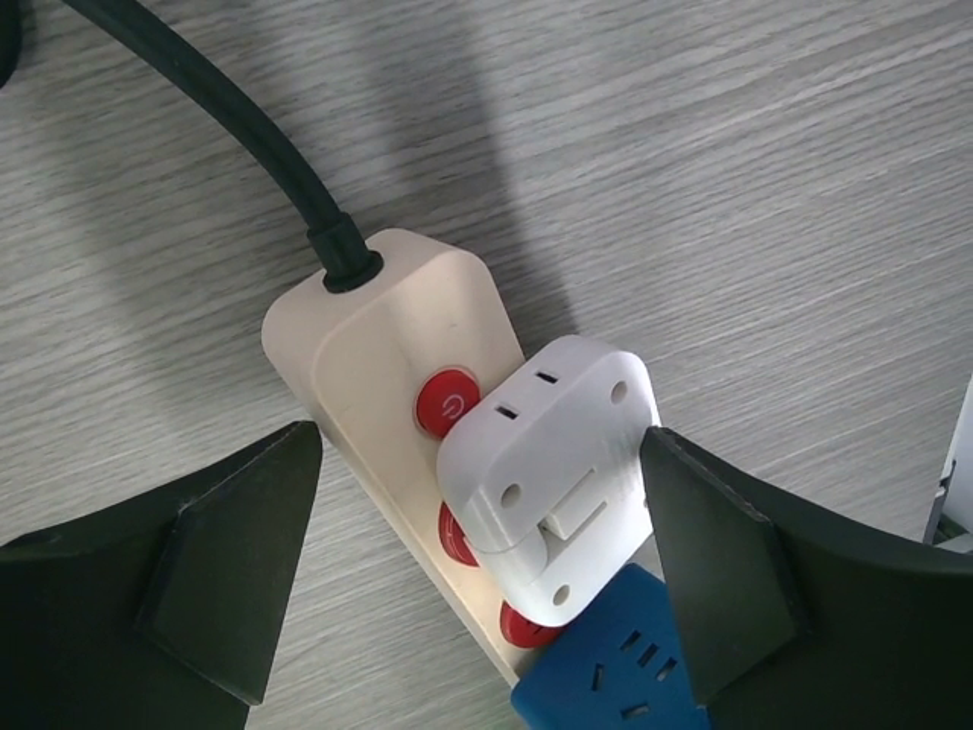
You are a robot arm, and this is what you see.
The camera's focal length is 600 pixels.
In this frame rotated by 180 degrees, is the beige power strip at <356, 353> to the left or right of the white plug at <538, 470>?
1. left
2. right
=> 2
Which direction word would mislead someone about where the white plug at <538, 470> is relative to the beige power strip at <356, 353>, left or right?
1. right
2. left
=> 2
